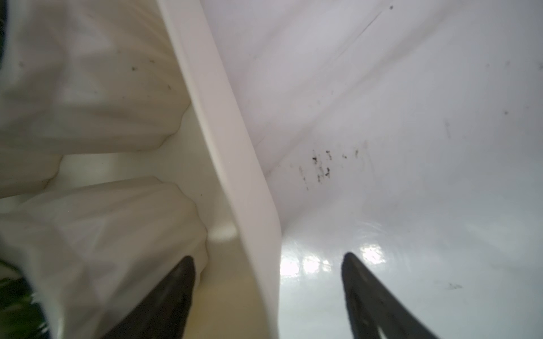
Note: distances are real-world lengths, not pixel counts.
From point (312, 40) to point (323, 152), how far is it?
0.066 metres

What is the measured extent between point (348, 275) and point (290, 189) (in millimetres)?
58

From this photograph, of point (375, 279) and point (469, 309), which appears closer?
point (375, 279)

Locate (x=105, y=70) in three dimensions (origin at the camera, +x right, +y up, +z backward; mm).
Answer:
(-66, 36, -79)

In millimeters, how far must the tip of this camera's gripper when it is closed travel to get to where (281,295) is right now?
54

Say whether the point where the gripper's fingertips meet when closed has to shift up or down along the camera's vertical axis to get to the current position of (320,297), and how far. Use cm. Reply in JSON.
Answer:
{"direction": "down", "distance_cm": 3.5}

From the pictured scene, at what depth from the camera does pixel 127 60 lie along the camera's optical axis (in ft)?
0.272

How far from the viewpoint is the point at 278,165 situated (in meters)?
0.127

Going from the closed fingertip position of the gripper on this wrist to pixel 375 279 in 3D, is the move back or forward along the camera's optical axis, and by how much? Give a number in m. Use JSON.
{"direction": "back", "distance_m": 0.025}

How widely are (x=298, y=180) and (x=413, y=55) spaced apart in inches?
3.72

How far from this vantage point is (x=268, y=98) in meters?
0.125

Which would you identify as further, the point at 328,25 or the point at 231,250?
the point at 231,250

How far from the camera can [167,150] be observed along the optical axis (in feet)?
0.465

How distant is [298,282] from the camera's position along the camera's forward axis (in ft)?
0.428

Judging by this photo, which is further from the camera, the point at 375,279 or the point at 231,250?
the point at 231,250

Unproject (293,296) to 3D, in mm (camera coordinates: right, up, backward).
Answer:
(20, -87, -132)

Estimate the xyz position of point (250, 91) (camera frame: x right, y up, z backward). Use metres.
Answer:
(-0.010, 0.044, -0.127)

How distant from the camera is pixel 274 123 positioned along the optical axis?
126 millimetres

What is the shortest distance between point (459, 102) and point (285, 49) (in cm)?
10.4

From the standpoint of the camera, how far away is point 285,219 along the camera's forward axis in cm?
12.9

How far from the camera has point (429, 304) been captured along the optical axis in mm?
116

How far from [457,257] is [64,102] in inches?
8.32

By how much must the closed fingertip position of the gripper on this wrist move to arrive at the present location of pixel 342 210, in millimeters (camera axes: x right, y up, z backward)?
(49, 22, -27)

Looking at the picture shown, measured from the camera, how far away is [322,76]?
0.118 m
